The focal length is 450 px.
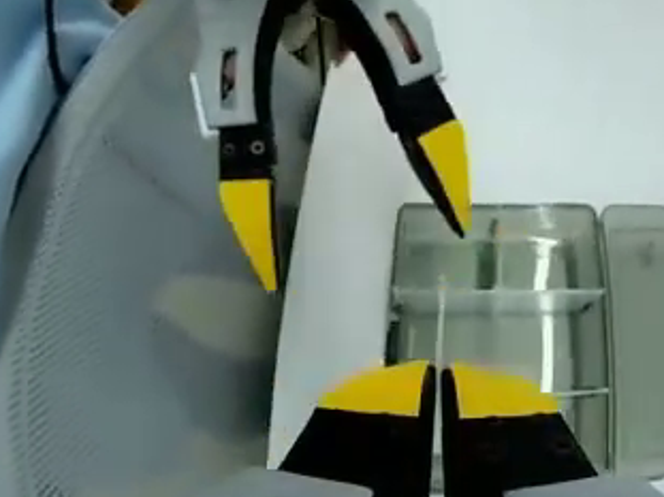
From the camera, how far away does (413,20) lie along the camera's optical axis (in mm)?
173

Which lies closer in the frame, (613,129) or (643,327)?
(643,327)

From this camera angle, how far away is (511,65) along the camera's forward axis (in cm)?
32.2

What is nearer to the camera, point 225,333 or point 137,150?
point 137,150

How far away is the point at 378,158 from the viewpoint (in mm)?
325

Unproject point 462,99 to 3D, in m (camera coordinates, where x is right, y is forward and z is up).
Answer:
(0.099, 0.324, 0.115)

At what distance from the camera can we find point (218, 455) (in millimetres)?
295

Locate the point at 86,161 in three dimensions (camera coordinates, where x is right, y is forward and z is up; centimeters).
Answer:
(-15.3, 24.6, 4.4)

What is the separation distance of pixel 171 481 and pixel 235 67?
25.2 centimetres

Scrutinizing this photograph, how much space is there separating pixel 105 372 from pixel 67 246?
3.06 inches

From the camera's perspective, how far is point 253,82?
172mm

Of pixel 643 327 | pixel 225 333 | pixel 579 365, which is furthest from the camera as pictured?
pixel 225 333

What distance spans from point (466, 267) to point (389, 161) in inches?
3.85

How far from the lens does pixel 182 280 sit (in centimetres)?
31.1

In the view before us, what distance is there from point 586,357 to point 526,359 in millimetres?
36

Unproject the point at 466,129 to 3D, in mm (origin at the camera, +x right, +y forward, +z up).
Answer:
(98, 313, 88)

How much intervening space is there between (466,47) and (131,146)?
0.275 m

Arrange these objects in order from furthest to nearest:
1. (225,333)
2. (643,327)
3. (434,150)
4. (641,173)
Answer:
(225,333) > (641,173) > (643,327) > (434,150)

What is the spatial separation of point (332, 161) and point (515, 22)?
206 millimetres

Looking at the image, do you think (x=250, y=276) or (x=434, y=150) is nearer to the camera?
(x=434, y=150)

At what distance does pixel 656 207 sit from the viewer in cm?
21.8

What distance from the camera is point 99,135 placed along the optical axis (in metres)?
0.250

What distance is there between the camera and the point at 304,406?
0.915ft
